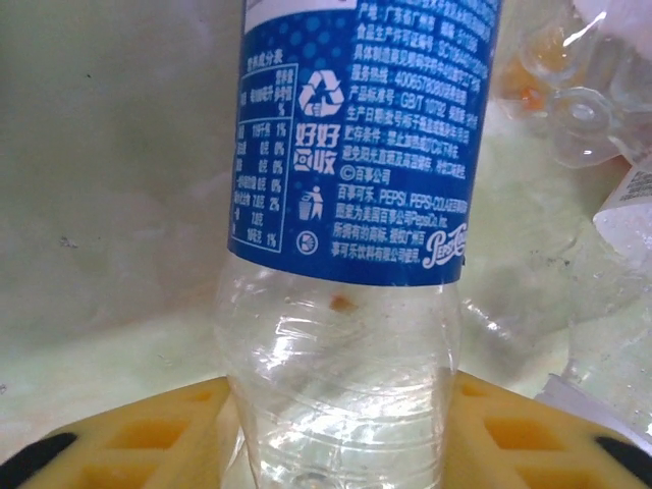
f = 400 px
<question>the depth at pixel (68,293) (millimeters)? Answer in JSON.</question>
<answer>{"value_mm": 112}</answer>
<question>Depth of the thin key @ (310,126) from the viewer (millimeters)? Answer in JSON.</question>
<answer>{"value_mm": null}</answer>
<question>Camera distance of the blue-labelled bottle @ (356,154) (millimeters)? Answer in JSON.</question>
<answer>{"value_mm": 64}</answer>
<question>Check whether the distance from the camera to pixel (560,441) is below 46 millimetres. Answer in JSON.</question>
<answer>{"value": false}</answer>
